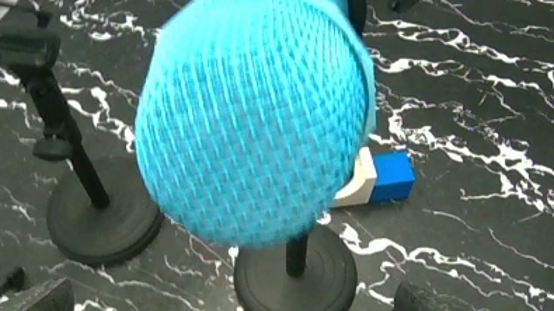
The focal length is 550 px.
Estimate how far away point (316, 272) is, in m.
0.493
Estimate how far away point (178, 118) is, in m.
0.096
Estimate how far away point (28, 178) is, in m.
0.569
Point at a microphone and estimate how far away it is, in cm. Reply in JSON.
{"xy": [254, 122], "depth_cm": 9.3}
